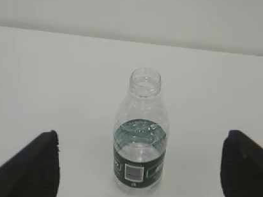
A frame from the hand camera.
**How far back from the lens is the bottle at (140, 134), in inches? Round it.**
Looking through the camera, the bottle at (140, 134) is about 13 inches away.

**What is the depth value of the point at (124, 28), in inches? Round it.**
The distance from the camera to the point at (124, 28) comes out to 25 inches.

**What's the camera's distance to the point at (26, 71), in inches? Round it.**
The scene depth at the point at (26, 71) is 22 inches.

